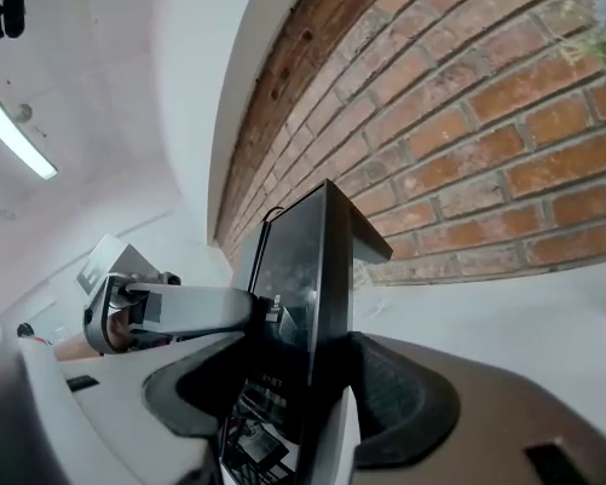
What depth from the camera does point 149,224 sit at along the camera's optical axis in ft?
7.266

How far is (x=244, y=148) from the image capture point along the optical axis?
72.4cm

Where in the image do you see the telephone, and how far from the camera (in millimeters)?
[301, 335], 82 millimeters

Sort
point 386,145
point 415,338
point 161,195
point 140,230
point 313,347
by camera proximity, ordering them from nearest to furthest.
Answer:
point 313,347
point 415,338
point 386,145
point 140,230
point 161,195

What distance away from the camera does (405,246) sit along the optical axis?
1.241 feet

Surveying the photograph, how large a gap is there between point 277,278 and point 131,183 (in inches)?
136.72

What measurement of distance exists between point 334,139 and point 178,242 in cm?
272.0

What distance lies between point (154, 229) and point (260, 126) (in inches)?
104.38

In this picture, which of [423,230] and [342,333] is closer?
[342,333]

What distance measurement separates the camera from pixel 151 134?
193.4cm

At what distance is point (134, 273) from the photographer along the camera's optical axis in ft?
0.405

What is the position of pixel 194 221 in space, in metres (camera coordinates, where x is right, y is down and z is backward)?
(-1.630, -0.314, -2.479)

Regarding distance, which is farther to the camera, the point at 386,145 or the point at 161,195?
the point at 161,195

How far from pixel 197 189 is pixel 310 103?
3.618 feet

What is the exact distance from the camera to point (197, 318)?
0.319 ft

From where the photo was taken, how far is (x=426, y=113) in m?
0.233

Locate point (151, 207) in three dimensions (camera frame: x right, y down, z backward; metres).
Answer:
(-2.288, -0.544, -2.261)

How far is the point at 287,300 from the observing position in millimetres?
97
